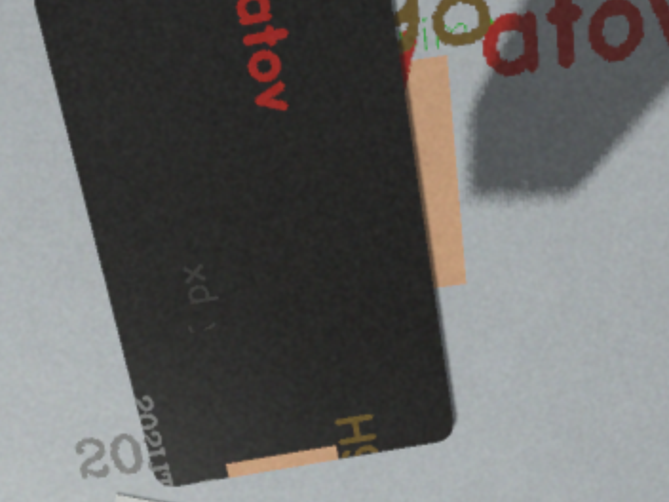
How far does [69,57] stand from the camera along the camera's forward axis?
124 mm

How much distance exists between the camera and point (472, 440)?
0.138m

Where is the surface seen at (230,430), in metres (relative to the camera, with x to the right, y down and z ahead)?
(-0.018, 0.032, 0.135)

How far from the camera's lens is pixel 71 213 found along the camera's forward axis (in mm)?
129

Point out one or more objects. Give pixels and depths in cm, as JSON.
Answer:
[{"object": "card", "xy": [253, 198], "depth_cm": 12.9}]

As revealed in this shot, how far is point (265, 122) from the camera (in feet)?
0.415

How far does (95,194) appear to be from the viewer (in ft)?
0.418

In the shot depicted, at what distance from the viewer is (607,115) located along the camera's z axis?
12.9 centimetres

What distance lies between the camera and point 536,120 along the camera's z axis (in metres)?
0.129

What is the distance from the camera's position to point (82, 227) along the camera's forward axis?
0.129m

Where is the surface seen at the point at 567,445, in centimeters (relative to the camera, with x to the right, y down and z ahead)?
(4.1, 3.5, 13.9)
